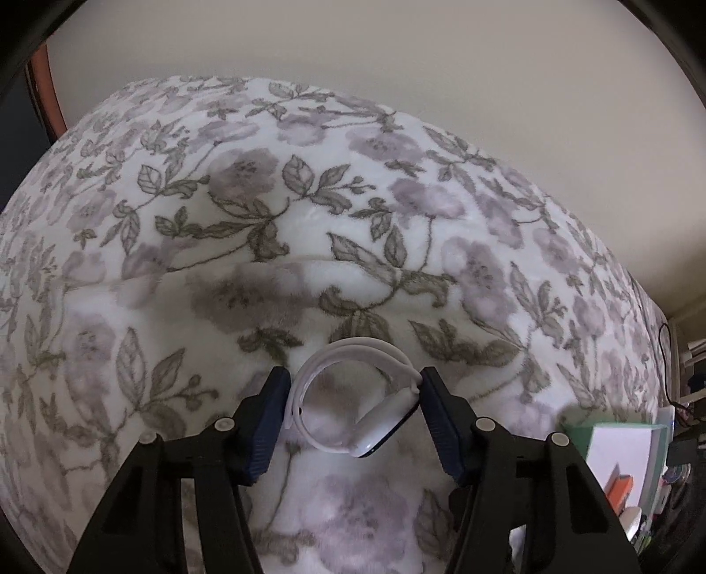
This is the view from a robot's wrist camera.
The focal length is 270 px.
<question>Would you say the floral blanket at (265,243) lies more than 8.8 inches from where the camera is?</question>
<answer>no</answer>
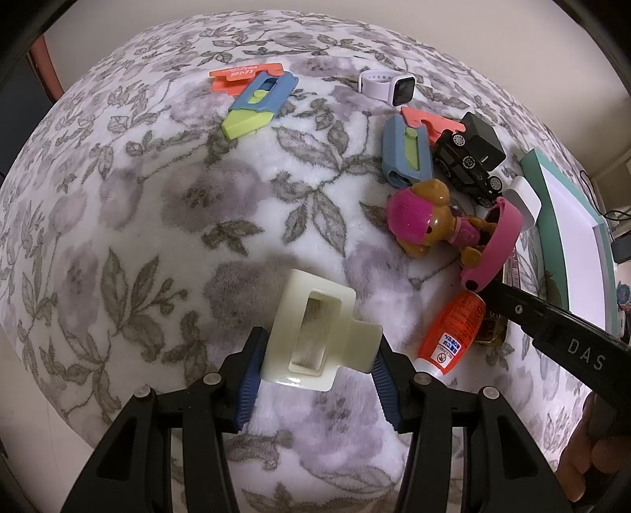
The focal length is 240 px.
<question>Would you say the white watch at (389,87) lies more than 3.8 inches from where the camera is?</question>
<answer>yes</answer>
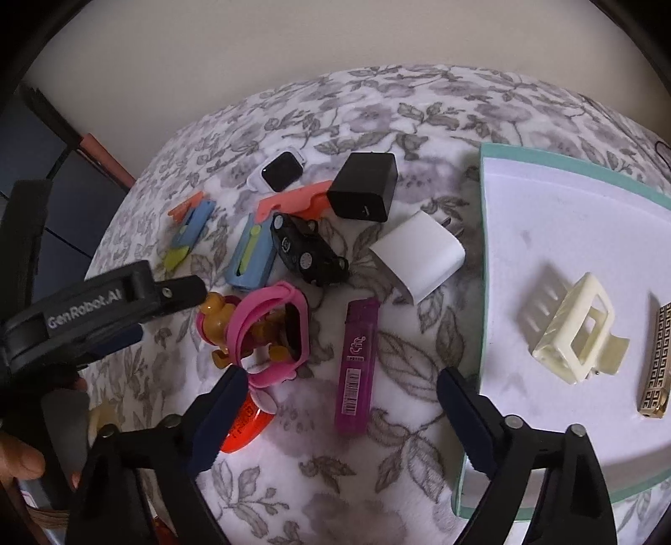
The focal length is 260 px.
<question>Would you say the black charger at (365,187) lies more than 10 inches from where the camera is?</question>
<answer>no</answer>
